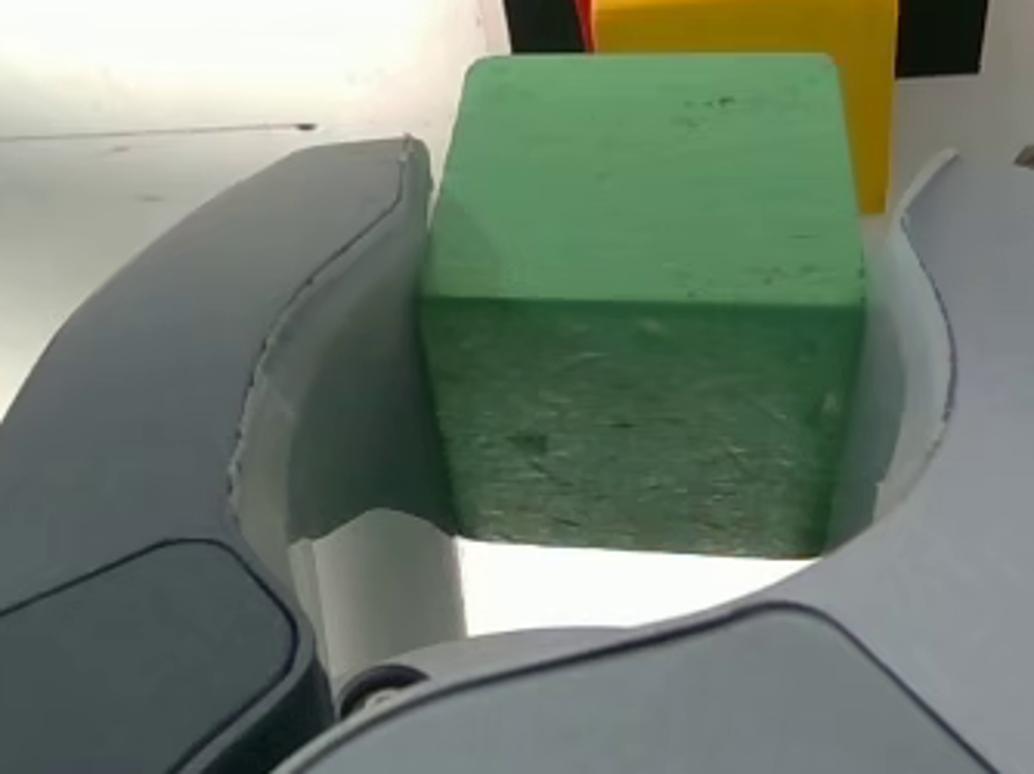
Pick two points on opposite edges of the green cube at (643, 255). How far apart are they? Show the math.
Real span ≈ 5.0 cm
Edge pixels: (643, 57), (643, 549)
Span in pixels = 549 - 57 = 492 px
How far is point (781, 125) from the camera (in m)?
0.114
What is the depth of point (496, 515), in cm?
12.2
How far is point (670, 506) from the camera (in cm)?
11.6
